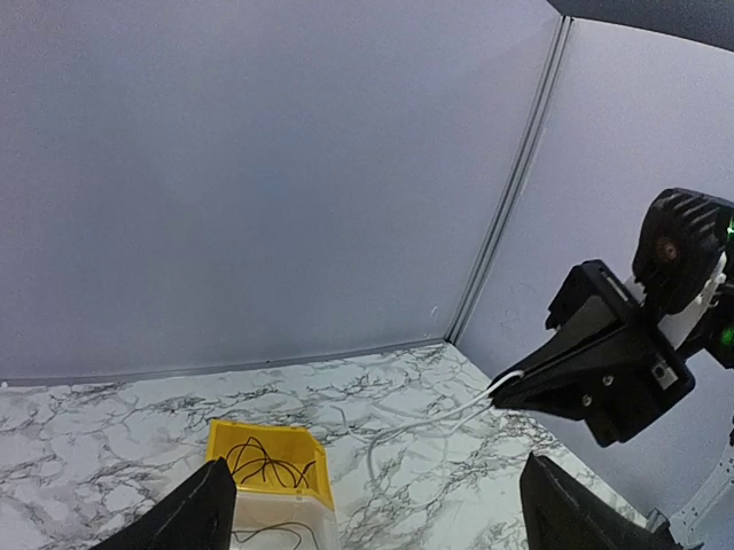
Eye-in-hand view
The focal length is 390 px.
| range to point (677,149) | 58.8 cm |
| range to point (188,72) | 45.7 cm |
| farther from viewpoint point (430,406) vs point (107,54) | point (430,406) |
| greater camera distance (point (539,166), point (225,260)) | point (539,166) |
